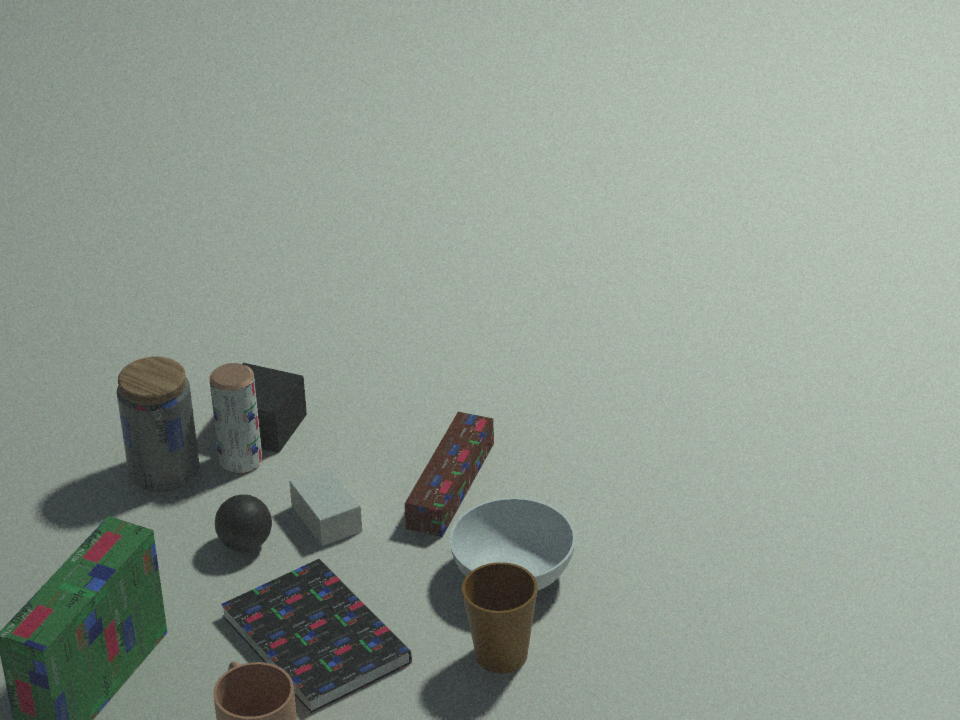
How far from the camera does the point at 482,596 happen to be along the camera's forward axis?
2.653m

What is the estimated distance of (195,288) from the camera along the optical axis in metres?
3.258

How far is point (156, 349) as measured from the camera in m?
3.148

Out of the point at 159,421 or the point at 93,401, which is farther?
the point at 93,401

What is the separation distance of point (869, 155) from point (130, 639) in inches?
55.28

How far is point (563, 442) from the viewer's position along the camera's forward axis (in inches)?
116.93

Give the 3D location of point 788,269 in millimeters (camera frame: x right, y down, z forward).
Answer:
(416, -122, 3258)

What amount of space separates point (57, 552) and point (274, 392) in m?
0.334

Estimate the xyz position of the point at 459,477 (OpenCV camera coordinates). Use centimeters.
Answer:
(-2.4, 13.9, 285.6)

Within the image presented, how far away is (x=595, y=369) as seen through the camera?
3088mm

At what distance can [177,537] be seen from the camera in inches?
111.99

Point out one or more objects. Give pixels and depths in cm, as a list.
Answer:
- can [236, 417]: 288.2 cm
- mug [254, 693]: 255.3 cm

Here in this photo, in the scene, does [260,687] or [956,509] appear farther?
[956,509]

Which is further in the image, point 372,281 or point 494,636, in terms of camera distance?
point 372,281

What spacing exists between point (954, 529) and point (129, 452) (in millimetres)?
980

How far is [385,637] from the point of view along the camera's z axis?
2670mm

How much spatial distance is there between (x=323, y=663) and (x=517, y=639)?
215mm

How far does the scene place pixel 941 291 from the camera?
126.28 inches
